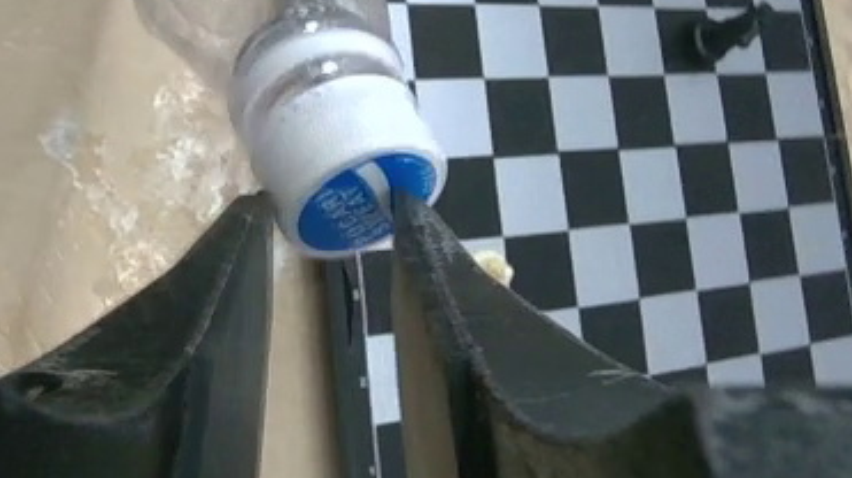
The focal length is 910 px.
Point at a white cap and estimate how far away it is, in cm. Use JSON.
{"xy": [334, 141], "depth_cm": 14.2}
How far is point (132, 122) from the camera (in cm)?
37.4
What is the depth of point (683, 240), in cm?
44.3
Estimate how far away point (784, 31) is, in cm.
49.5
